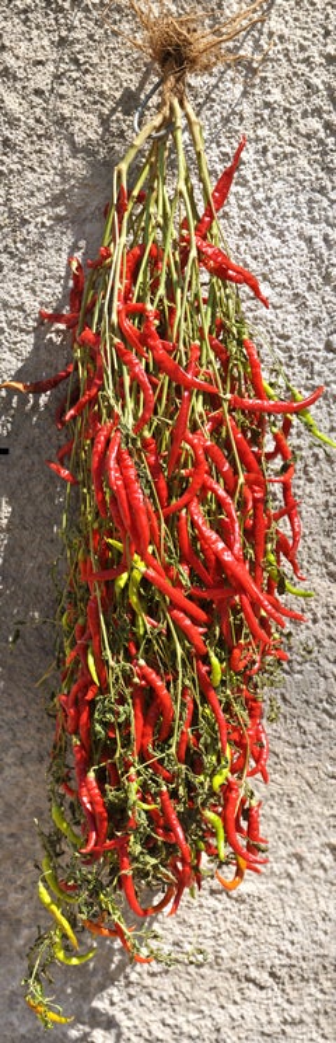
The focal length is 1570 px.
How long is the red chili pepper at pixel x=231, y=564 physically? I need it in cm. approximately 10.6 cm
How broad is the red chili pepper at pixel x=231, y=564? I need it in cm. approximately 1.3 cm
For this image, determine the depth of the yellow chili pepper at pixel x=56, y=913. I need it in cm. approximately 117.6 cm
